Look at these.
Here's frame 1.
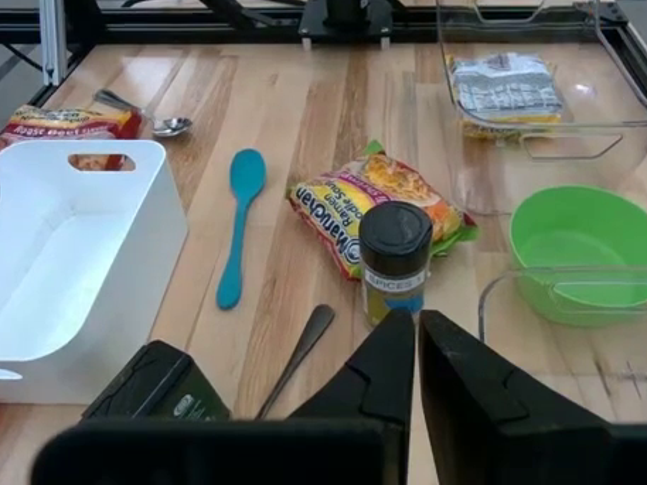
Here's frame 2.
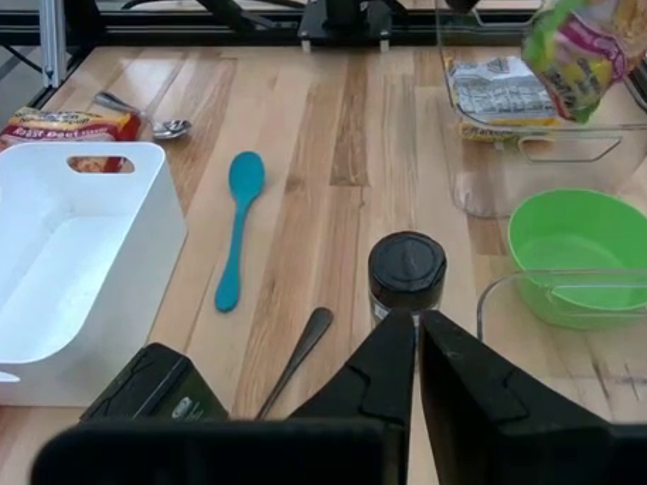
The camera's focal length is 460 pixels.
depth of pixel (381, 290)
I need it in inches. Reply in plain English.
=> Roughly 9.8 in.
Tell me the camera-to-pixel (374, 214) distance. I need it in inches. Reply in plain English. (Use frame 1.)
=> Depth: 11.1 in.
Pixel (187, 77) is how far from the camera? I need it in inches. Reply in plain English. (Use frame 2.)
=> Roughly 24.6 in from the viewpoint.
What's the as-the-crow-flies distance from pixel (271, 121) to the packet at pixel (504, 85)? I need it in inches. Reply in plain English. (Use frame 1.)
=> About 10.4 in, straight-line.
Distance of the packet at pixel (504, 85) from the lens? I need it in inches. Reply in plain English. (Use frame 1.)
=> 18.8 in, roughly.
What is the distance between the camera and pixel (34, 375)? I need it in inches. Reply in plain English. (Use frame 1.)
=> The depth is 11.2 in.
